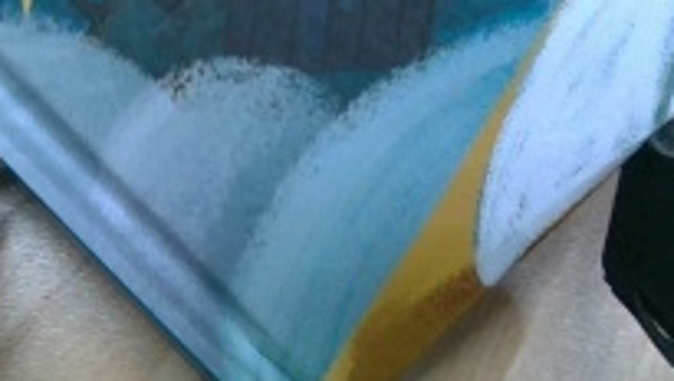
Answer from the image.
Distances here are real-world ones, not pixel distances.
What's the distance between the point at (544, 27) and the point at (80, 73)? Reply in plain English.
~2 inches
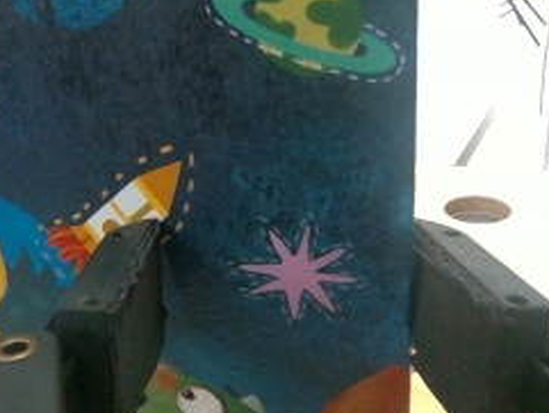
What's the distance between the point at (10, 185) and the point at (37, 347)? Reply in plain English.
~3 inches
